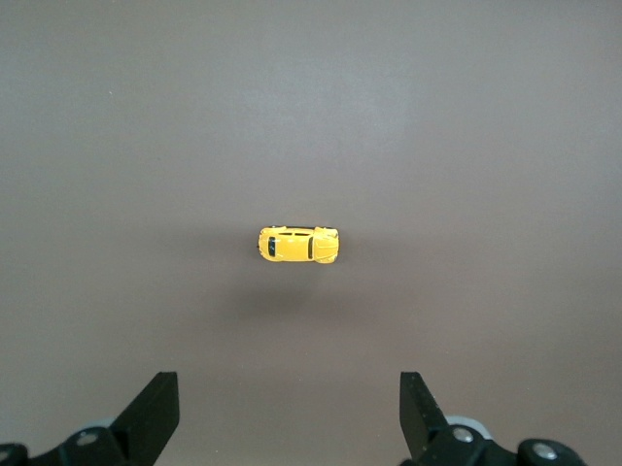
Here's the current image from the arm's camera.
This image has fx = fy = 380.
Q1. Before I do anything, I need to know how wide the yellow beetle car is. In millimeters, please. Tell me briefly.
A1. In reality, the yellow beetle car is 43 mm wide.

Q2. What does the yellow beetle car measure lengthwise (millimeters)? Tell me briefly.
A2. The estimate for the length of the yellow beetle car is 100 mm.

Q3. what depth is the yellow beetle car at
In millimeters, please. Tell me briefly.
A3. The depth of the yellow beetle car is 464 mm.

